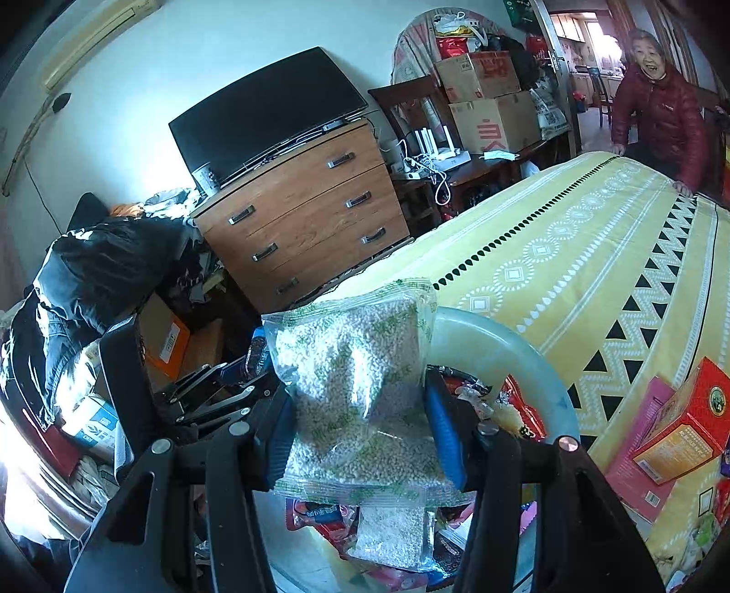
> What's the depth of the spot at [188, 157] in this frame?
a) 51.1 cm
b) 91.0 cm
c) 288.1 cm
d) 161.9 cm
b
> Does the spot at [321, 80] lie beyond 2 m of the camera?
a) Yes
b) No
b
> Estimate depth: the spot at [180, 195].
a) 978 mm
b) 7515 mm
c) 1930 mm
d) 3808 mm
a
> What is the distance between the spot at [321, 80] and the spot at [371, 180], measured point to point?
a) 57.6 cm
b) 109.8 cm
a
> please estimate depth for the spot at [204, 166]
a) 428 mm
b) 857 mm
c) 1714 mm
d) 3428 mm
b
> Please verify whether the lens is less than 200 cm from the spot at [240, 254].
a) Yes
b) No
a
